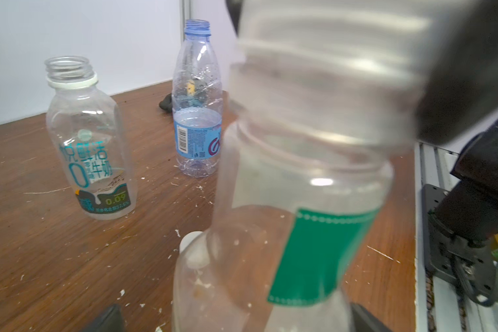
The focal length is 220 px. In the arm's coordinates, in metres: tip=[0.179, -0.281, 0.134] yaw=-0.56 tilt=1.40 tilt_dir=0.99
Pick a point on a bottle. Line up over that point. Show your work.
Bottle: pixel (85, 126)
Going straight down, the gripper lands: below the image
Gap right in the image ≈ -0.138 m
Gap up in the image ≈ 0.154 m
Image right, in the arm's axes = (cos(yaw), sin(yaw)) = (cos(-0.56), sin(-0.56)) = (0.847, -0.531)
Image up, in the arm's axes = (-sin(yaw), cos(yaw)) = (0.531, 0.847)
Move = gap right × image right + gap up × image up = -0.138 × (0.847, -0.531) + 0.154 × (0.531, 0.847) = (-0.035, 0.204) m
Goal = tip + move = (0.179, -0.281) + (-0.035, 0.204) = (0.144, -0.077) m
Distance to move = √((-0.035)² + 0.204²) = 0.207 m
Lined up to begin with (within 0.02 m)? 0.207 ≥ 0.02, so no
